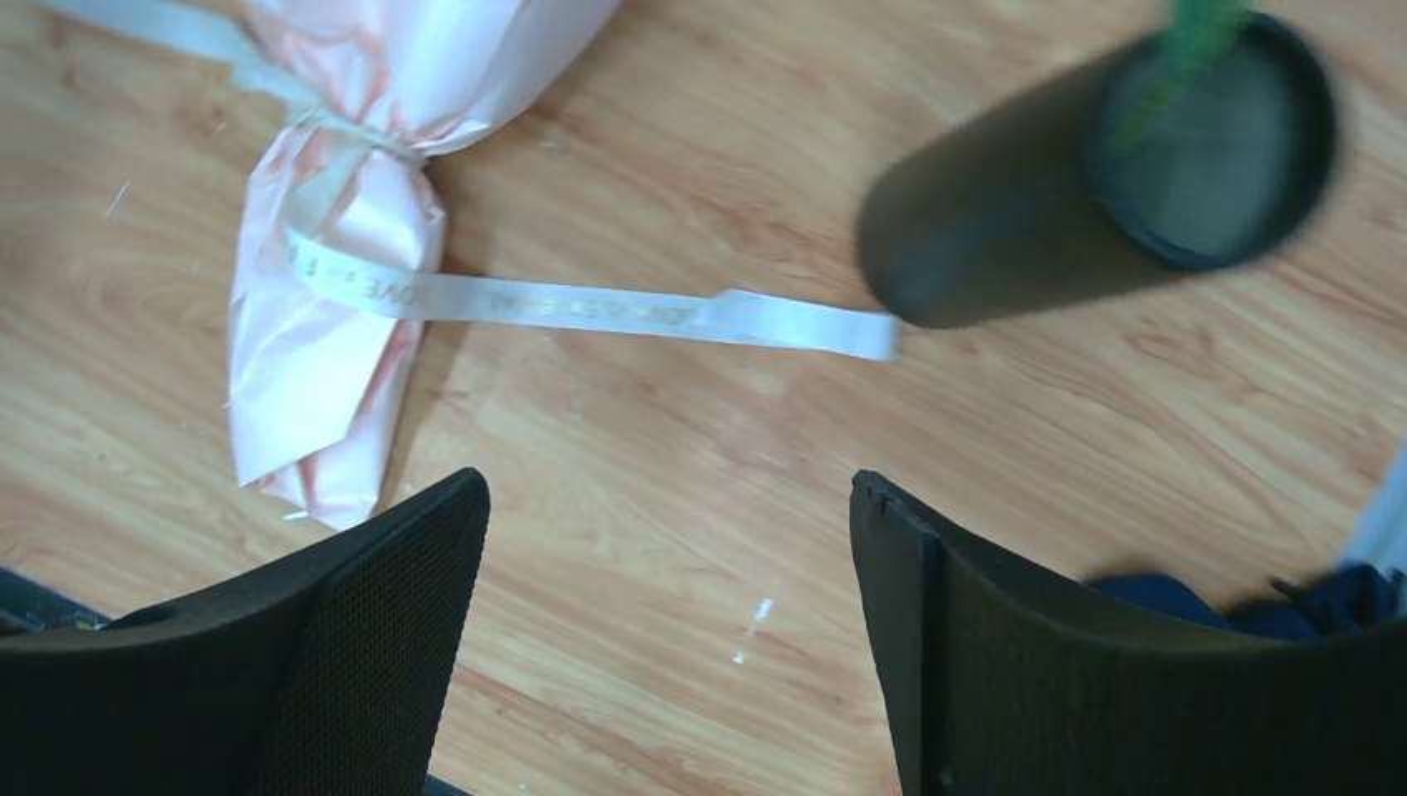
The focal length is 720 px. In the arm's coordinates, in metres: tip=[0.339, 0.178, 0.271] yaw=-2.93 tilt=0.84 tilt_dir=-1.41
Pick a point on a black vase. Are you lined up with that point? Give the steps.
Black vase: at (1062, 183)
Going straight down, the gripper lands at: (665, 415)
Error right in the image ≈ 0.115 m
Error up in the image ≈ 0.080 m
Image right, in the arm's axes = (cos(yaw), sin(yaw)) = (cos(-2.93), sin(-2.93)) = (-0.978, -0.210)
Image up, in the arm's axes = (-sin(yaw), cos(yaw)) = (0.210, -0.978)
Move = error right × image right + error up × image up = 0.115 × (-0.978, -0.210) + 0.080 × (0.210, -0.978) = (-0.096, -0.102) m
Target = tip + move = (0.339, 0.178) + (-0.096, -0.102) = (0.243, 0.076) m
Length of the move = √((-0.096)² + (-0.102)²) = 0.140 m
Lined up (within 0.02 m)? 0.140 ≥ 0.02, so no
